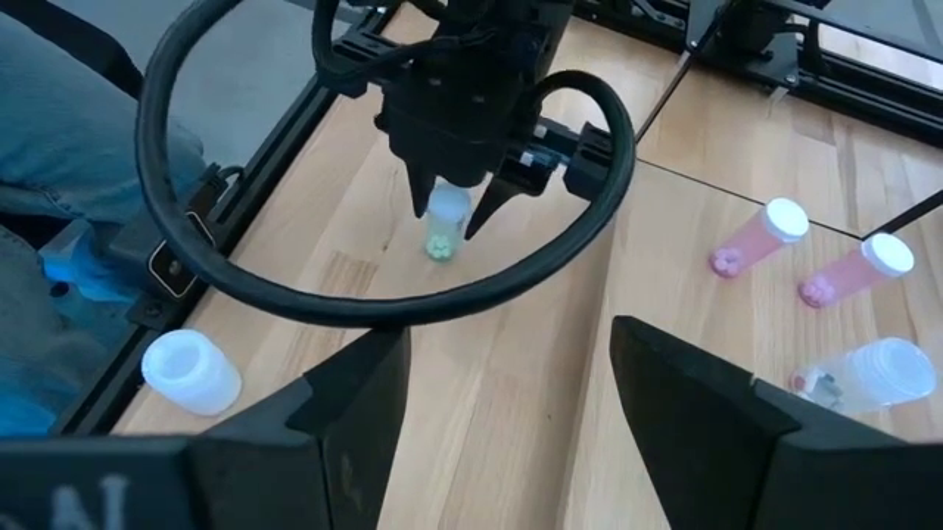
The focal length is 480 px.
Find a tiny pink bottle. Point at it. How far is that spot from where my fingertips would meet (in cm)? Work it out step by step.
Where the fingertips would meet: at (515, 345), depth ≈ 10.9 cm
Tiny pink bottle: at (774, 228), depth ≈ 28.2 cm
Forward = object depth − fingertip depth = 28.2 − 10.9 = 17.3 cm
Right of the fingertips ≈ 17.0 cm
Down from the fingertips ≈ -3.9 cm
Distance = √(forward² + right² + down²) = √(17.3² + 17.0² + (-3.9)²) = 24.6 cm
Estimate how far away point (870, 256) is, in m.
0.29
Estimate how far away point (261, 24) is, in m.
1.53
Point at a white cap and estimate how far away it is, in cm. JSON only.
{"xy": [886, 251], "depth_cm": 28.5}
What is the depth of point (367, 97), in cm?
41.9
